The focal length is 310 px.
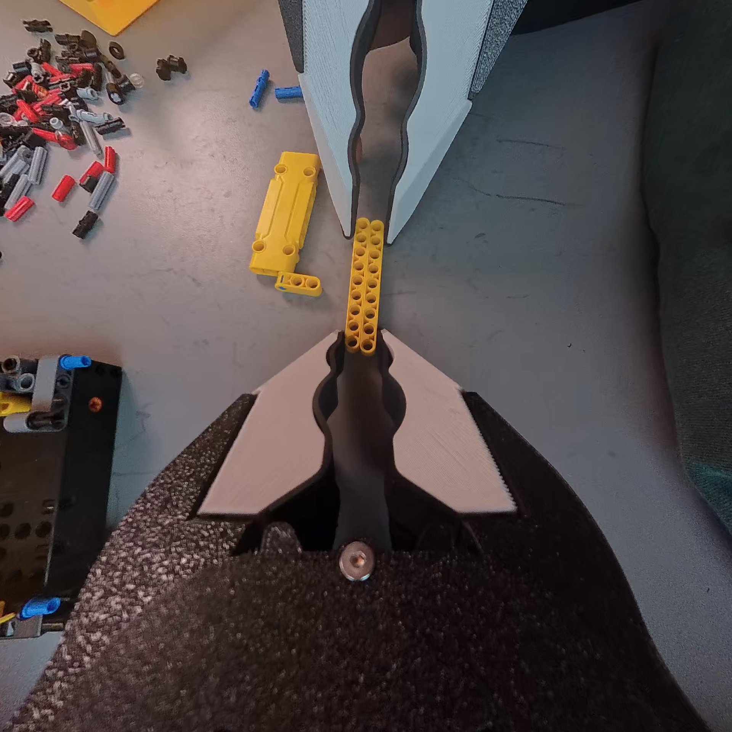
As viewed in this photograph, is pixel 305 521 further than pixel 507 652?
Yes

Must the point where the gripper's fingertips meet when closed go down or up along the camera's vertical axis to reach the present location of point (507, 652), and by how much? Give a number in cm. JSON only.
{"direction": "down", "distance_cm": 5.4}

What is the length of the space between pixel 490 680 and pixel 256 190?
21.3cm

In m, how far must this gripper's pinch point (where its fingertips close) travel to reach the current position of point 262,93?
0.172

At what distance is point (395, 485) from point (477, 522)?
0.019m

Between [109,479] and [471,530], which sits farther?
[109,479]

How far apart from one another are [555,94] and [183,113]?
226mm

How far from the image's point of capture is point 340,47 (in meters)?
0.115

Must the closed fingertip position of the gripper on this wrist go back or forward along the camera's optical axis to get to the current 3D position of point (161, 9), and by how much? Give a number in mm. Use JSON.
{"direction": "forward", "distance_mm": 57}

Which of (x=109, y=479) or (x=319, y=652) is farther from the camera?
(x=109, y=479)

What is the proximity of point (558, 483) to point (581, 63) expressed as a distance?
25.6 cm

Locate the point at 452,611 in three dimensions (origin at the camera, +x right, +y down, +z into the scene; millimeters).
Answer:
(13, 37, 46)

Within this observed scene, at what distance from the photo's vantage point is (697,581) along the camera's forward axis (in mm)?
127

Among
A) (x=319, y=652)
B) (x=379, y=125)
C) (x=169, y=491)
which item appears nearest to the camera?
(x=319, y=652)

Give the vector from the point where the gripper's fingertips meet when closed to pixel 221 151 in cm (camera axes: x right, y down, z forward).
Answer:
(-8.6, -11.3, 3.1)

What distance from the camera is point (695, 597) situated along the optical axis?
0.414 feet

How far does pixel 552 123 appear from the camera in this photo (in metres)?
0.178

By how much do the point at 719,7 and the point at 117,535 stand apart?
308 millimetres

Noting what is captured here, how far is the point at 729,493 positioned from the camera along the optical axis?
0.113m

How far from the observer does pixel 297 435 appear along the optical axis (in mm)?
81

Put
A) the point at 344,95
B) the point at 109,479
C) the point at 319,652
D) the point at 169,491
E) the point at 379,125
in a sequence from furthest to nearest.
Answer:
the point at 379,125 → the point at 109,479 → the point at 344,95 → the point at 169,491 → the point at 319,652

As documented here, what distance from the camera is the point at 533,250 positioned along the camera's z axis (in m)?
0.162

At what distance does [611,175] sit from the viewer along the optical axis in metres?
0.170

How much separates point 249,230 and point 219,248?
0.019 metres

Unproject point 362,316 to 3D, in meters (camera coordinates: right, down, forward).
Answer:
(-0.002, -0.024, 0.149)

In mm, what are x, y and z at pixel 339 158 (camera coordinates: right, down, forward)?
(-12, -91, 135)

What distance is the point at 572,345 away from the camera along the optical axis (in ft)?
0.495
